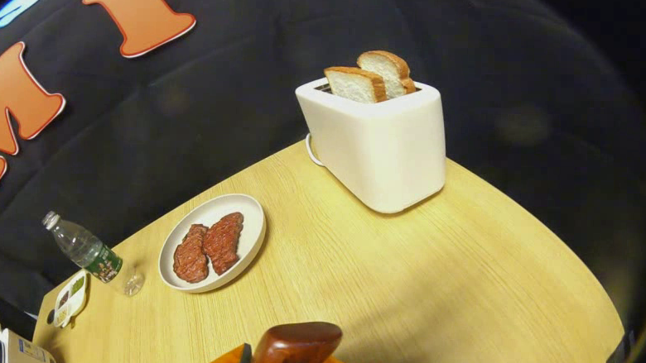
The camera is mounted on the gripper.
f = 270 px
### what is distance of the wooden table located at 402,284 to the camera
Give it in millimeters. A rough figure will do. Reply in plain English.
246 mm from the camera.

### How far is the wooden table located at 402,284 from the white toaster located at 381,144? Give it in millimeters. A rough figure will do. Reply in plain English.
160 mm or so.

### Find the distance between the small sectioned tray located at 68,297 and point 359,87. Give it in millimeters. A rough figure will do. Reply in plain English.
~764 mm

